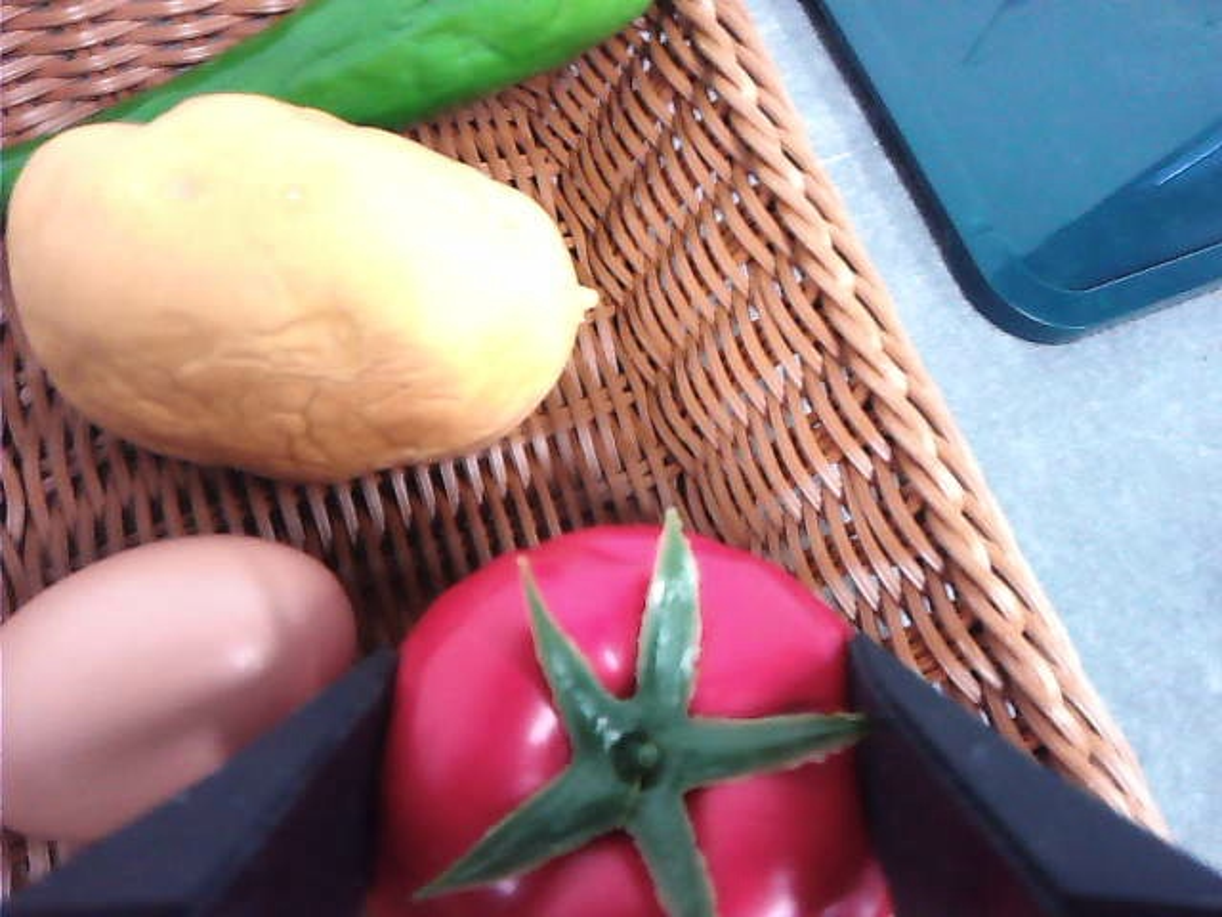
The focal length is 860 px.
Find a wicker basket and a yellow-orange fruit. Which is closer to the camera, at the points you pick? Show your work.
Wicker basket: at (820, 381), depth ≈ 16.3 cm
Yellow-orange fruit: at (287, 287), depth ≈ 13.7 cm
Comparison: 13.7 < 16.3
Closer: yellow-orange fruit
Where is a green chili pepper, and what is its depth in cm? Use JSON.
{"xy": [421, 46], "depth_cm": 17.4}
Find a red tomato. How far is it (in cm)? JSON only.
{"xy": [478, 736], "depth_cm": 9.1}
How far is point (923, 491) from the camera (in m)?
0.147
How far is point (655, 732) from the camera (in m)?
0.090
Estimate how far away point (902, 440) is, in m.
0.149
